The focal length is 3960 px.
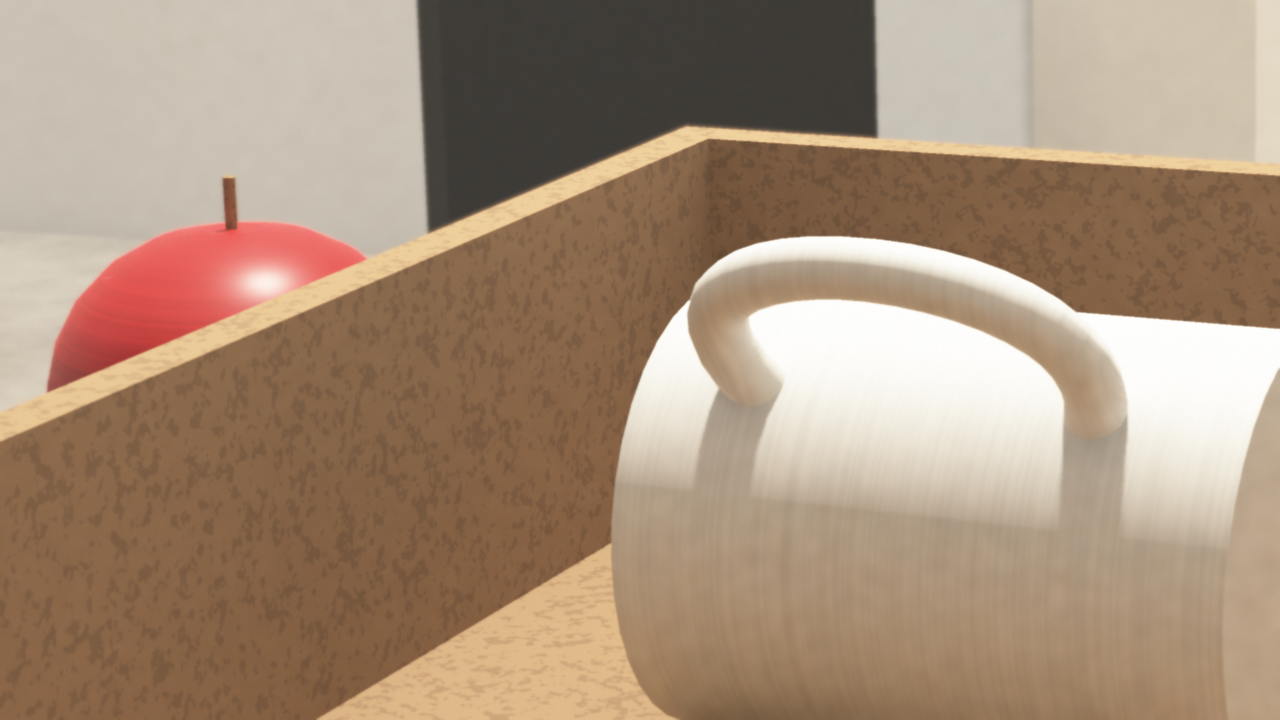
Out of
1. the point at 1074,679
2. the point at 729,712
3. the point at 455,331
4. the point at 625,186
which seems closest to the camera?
the point at 1074,679

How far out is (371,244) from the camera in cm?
441.2

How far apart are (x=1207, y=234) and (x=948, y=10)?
3341 mm

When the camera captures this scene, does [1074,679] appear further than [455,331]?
No

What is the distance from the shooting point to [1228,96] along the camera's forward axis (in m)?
3.18

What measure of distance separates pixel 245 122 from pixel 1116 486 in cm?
387.7

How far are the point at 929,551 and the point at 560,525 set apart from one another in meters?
0.16

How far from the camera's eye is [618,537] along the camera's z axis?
0.64m

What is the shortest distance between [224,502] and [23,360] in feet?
11.12

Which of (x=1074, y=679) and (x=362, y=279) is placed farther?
(x=362, y=279)

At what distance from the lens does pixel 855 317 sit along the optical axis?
0.65 metres

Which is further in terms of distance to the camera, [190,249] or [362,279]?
[190,249]

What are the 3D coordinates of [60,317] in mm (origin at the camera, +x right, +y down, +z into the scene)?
(-610, -45, 4172)

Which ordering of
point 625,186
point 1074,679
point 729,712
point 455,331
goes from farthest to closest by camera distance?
point 625,186 → point 455,331 → point 729,712 → point 1074,679

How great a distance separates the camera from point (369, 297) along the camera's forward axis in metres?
0.69

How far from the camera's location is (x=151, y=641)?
638 millimetres

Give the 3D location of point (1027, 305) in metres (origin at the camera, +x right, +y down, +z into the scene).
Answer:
(0.058, -0.008, 0.594)

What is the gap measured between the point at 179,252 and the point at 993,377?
193 millimetres

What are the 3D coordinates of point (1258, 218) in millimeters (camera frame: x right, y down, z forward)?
(118, -27, 756)

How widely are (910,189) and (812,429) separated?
0.17 m

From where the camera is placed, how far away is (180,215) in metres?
4.50

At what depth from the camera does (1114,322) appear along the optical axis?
2.080 feet

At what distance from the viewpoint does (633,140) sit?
3.48m
